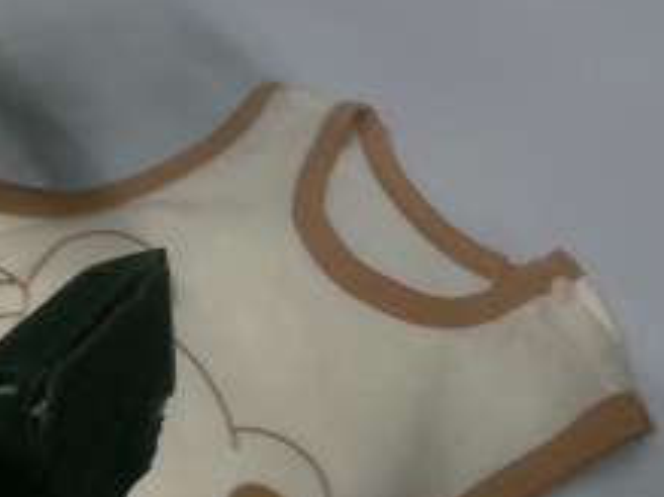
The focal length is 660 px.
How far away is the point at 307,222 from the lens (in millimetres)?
266

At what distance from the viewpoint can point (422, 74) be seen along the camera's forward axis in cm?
31.6

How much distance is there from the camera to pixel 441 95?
30.4 cm

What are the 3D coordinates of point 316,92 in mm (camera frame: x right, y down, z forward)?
(-7, -75, 318)

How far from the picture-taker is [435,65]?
1.046ft

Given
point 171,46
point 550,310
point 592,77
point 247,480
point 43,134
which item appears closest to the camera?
point 247,480

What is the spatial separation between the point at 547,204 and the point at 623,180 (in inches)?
1.31

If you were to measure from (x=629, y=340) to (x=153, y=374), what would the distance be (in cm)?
17.6

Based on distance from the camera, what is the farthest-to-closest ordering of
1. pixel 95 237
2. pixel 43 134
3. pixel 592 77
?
pixel 43 134, pixel 592 77, pixel 95 237

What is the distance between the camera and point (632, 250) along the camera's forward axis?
23.6 centimetres

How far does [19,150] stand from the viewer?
0.321 meters

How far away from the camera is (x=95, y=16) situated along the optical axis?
0.389m

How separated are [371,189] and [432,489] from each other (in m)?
0.125

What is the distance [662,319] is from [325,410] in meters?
0.117

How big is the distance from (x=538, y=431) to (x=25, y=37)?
1.144 feet

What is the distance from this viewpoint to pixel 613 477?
18.7cm

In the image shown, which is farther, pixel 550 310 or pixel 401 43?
pixel 401 43

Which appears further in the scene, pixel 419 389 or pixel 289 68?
pixel 289 68

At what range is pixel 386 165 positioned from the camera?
0.281 meters

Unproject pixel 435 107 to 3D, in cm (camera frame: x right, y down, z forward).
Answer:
(4.8, -6.5, 30.0)

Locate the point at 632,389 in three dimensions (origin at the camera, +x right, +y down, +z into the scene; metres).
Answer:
(0.095, 0.044, 0.202)

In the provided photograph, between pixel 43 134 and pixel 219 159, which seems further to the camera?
pixel 43 134

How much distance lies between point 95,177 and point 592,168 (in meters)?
0.215
